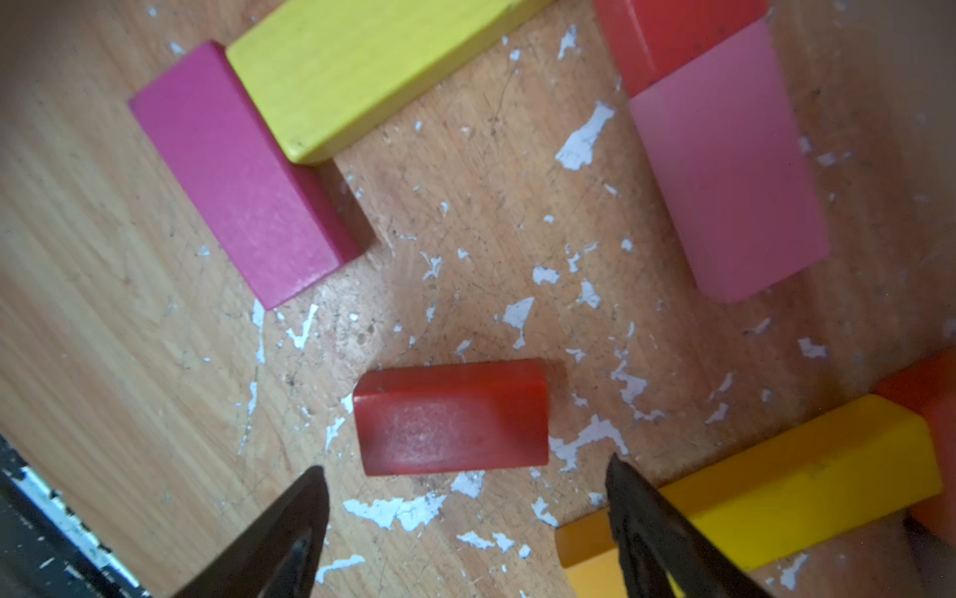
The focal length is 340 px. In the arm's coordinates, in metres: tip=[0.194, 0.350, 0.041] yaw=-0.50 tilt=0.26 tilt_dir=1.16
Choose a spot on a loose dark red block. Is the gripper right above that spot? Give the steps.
Loose dark red block: pixel (450, 417)
Where the gripper would land: (470, 454)
Offset right in the image ≈ -0.007 m
Offset up in the image ≈ 0.012 m
Image right, in the arm's axes = (cos(yaw), sin(yaw)) = (cos(-0.50), sin(-0.50)) = (0.878, -0.479)
Image up, in the arm's axes = (-sin(yaw), cos(yaw)) = (0.479, 0.878)
Move = offset right × image right + offset up × image up = -0.007 × (0.878, -0.479) + 0.012 × (0.479, 0.878) = (0.000, 0.014) m
Target = tip + move = (0.194, 0.350) + (0.000, 0.014) = (0.194, 0.364) m
Distance to move = √(0.000² + 0.014²) = 0.014 m
Lined up (within 0.02 m)? 0.014 < 0.02, so yes
